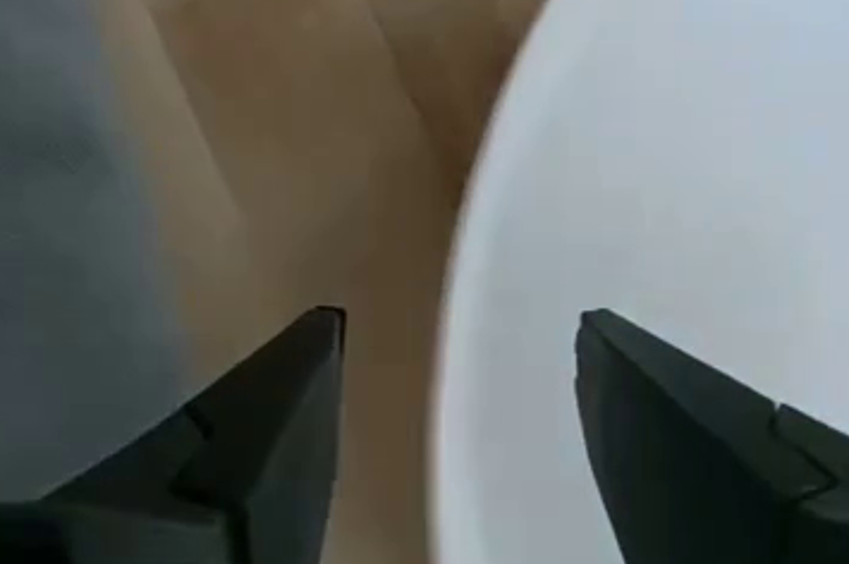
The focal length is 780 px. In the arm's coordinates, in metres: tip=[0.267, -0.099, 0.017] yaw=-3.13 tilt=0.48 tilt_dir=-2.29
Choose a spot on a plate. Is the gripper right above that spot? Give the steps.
Plate: at (838, 151)
Spot straight below the gripper: (447, 342)
Error right in the image ≈ 0.108 m
Error up in the image ≈ 0.035 m
Image right, in the arm's axes = (cos(yaw), sin(yaw)) = (cos(-3.13), sin(-3.13)) = (-1.000, -0.012)
Image up, in the arm's axes = (-sin(yaw), cos(yaw)) = (0.012, -1.000)
Move = error right · image right + error up · image up = 0.108 · (-1.000, -0.012) + 0.035 · (0.012, -1.000) = (-0.108, -0.036) m
Goal = tip + move = (0.267, -0.099) + (-0.108, -0.036) = (0.159, -0.135) m
Distance to move = √((-0.108)² + (-0.036)²) = 0.114 m
Lined up (within 0.02 m)? 0.114 ≥ 0.02, so no
